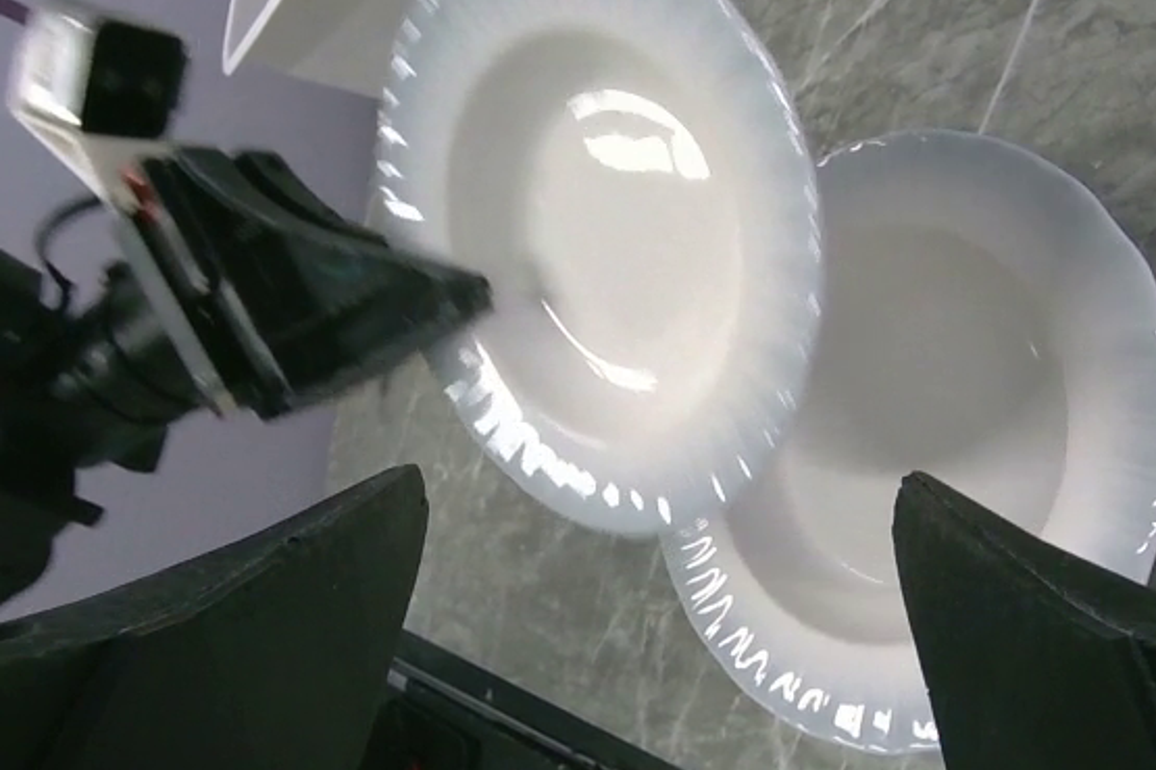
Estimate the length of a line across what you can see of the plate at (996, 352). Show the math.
True size ~ 19.3 cm
Opposite edges: (831, 737), (1066, 176)
Size in pixels = sqrt((1066 - 831)**2 + (737 - 176)**2) = 608 px
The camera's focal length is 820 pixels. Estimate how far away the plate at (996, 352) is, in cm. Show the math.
Depth = focal length * true size / size in pixels = 820 * 19.3 / 608 = 26.0 cm
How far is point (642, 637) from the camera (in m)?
0.41
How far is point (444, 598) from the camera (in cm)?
57.5
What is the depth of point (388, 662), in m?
0.13
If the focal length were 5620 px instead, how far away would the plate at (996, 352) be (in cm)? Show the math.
Depth = focal length * true size / size in pixels = 5620 * 19.3 / 608 = 178.4 cm
